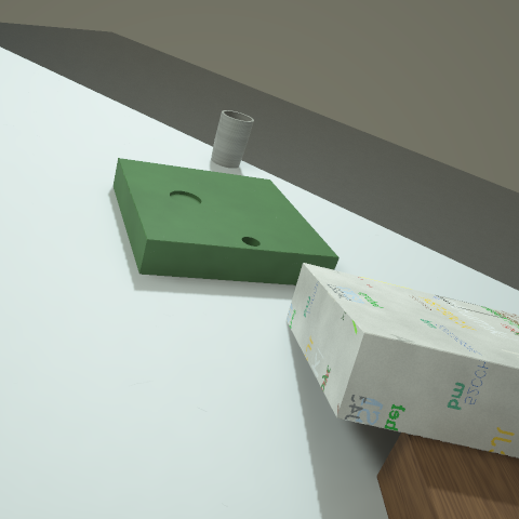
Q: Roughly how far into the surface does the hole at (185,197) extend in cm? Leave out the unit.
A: 0.3
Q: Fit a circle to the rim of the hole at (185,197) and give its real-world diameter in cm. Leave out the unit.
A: 2.9
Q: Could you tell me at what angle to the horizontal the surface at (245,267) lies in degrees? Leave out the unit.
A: 90
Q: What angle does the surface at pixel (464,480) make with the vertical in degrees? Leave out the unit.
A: 90
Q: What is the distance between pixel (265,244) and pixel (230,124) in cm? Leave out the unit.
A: 26.5
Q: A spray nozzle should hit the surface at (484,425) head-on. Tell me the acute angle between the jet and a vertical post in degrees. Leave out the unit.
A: 74
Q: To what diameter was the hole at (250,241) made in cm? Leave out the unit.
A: 1.6
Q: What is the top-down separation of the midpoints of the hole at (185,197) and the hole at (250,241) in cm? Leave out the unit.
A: 8.2
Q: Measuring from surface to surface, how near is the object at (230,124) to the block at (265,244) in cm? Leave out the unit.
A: 10.2
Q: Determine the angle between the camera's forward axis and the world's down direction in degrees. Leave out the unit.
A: 64
